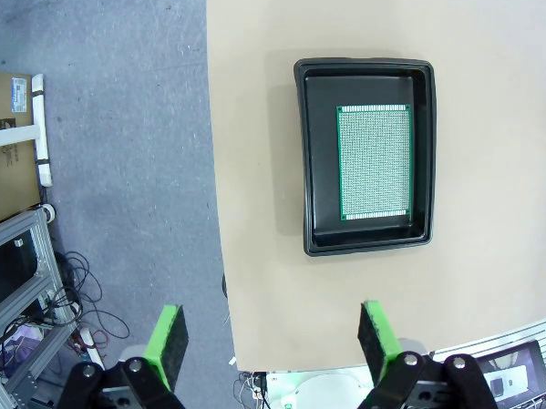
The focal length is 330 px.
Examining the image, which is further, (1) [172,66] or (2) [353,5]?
(1) [172,66]

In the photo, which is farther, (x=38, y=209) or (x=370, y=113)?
(x=38, y=209)

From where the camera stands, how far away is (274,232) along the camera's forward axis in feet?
1.151

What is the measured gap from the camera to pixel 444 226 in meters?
0.351

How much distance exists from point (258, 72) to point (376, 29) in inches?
5.13

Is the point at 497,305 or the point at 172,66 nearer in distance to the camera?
the point at 497,305

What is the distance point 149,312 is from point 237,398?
0.691 metres

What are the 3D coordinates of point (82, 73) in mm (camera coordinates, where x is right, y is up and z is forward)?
(-771, 535, 1100)

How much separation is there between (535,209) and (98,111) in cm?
137.6

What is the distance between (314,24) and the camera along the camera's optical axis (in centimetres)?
29.2

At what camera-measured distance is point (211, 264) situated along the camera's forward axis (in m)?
1.327

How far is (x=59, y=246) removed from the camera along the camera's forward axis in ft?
4.302

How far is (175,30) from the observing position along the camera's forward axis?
1066 mm

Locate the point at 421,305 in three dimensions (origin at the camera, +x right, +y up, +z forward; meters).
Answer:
(0.192, -0.130, 0.380)

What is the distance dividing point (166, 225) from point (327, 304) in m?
1.031

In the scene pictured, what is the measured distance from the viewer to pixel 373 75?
0.300 metres

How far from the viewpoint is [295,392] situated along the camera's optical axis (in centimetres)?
56.3
